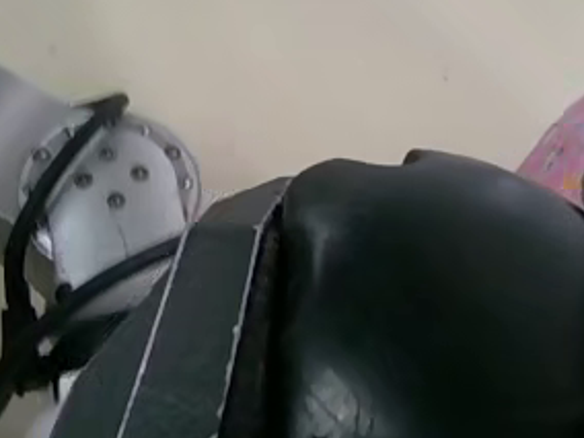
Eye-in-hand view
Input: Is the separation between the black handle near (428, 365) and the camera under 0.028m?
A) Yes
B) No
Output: B) No
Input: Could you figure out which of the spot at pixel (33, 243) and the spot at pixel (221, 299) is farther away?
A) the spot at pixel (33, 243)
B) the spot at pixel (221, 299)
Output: A) the spot at pixel (33, 243)
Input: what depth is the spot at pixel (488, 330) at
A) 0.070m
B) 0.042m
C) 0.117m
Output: A) 0.070m
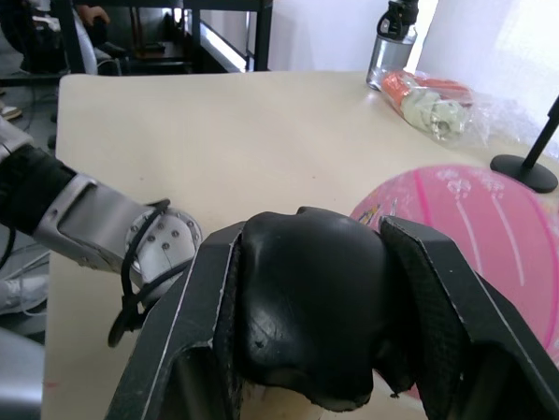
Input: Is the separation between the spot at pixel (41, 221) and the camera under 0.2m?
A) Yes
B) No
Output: B) No
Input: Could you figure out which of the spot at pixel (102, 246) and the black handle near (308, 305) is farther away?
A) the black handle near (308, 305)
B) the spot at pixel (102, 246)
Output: B) the spot at pixel (102, 246)
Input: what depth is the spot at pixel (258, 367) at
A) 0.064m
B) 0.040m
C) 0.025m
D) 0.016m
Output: A) 0.064m
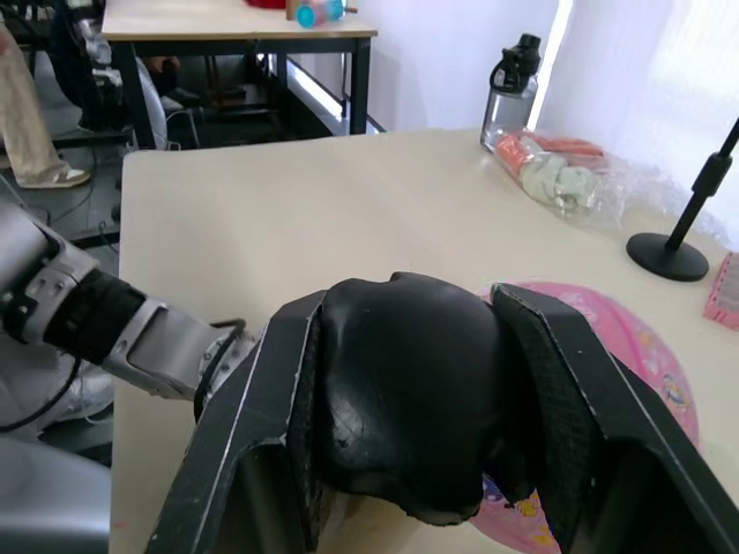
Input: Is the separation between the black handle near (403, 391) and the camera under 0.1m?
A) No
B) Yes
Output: B) Yes
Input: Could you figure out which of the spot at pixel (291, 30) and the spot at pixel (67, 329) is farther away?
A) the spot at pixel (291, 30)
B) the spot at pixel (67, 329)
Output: A) the spot at pixel (291, 30)
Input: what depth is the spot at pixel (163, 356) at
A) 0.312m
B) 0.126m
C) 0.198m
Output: A) 0.312m
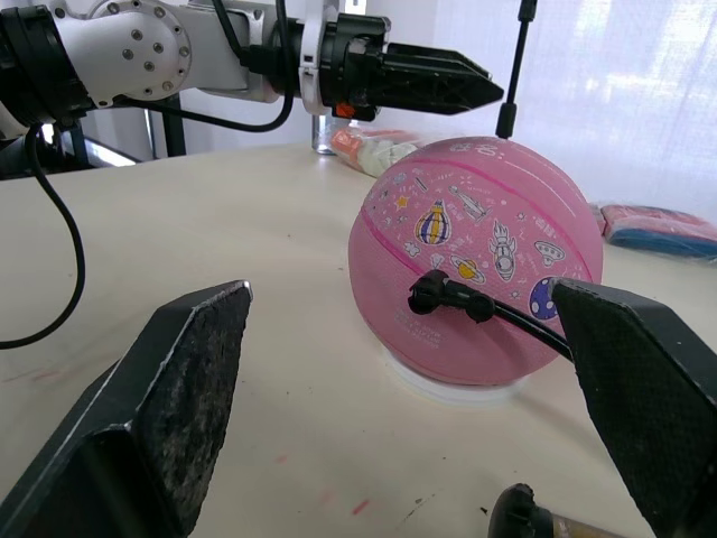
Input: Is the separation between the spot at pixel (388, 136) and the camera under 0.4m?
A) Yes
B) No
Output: B) No
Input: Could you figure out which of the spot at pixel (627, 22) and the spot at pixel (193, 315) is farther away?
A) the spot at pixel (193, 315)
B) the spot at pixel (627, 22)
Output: B) the spot at pixel (627, 22)
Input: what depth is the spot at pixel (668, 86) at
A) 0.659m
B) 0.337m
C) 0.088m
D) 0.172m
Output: A) 0.659m
